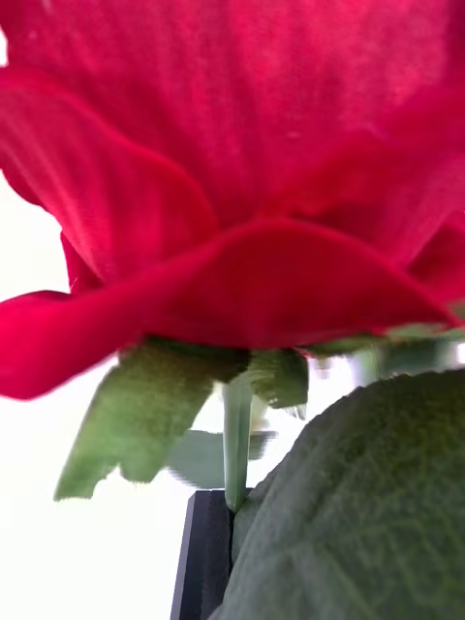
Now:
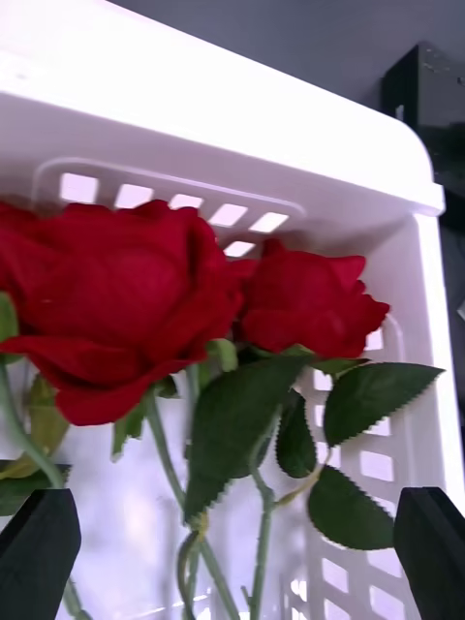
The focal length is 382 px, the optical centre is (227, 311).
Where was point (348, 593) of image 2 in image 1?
out of view
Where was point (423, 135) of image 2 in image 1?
out of view
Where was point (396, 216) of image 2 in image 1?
out of view
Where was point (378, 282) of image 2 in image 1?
out of view
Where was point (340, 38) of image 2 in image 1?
out of view
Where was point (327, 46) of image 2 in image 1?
out of view
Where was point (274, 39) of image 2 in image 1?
out of view
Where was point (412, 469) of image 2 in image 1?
out of view
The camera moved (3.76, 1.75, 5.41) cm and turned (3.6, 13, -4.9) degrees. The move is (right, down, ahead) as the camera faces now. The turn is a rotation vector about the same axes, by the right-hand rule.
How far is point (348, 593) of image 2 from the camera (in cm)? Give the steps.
In image 1: out of view, so can't triangulate
Estimated depth ≈ 23.4 cm
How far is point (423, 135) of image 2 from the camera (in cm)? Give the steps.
In image 1: out of view, so can't triangulate
Estimated depth ≈ 137.1 cm
